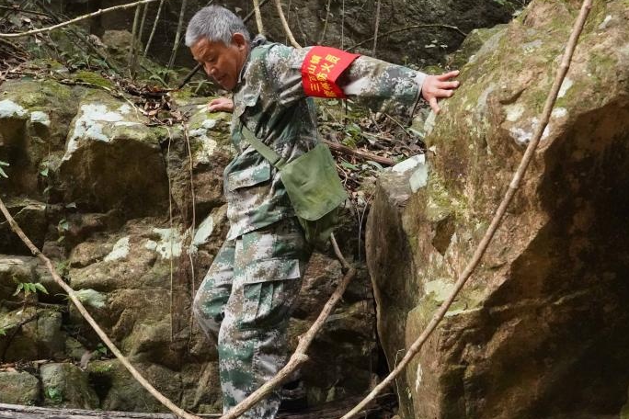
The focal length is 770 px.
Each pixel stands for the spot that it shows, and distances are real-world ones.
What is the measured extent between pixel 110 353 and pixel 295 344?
1223 mm

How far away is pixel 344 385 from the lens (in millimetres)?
4956

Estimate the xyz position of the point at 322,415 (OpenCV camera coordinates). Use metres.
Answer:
(0.04, 1.21, 4.55)

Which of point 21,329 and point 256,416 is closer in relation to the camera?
point 256,416

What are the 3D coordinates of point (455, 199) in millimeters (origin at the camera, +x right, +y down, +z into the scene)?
(666, -47, 3635)

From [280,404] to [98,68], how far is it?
11.4ft

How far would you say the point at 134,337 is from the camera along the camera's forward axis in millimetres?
5029

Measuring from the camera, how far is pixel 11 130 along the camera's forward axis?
5288 millimetres

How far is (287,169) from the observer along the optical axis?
408cm

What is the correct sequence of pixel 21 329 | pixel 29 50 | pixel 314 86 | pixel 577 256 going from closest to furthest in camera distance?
pixel 577 256
pixel 314 86
pixel 21 329
pixel 29 50

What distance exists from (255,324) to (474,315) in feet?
4.08

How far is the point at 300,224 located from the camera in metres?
4.20

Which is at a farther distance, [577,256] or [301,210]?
[301,210]

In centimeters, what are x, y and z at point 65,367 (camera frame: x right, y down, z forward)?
(-154, 98, 476)

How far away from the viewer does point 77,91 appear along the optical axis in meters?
5.72

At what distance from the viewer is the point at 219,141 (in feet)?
17.6

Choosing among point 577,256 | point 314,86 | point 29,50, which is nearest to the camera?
point 577,256

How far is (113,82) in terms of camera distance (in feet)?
19.7

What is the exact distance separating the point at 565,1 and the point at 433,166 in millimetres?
981

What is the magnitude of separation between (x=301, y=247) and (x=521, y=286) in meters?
1.32

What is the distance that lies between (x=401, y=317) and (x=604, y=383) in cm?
114

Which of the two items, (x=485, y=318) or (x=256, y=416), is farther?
(x=256, y=416)

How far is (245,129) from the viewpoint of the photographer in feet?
13.8
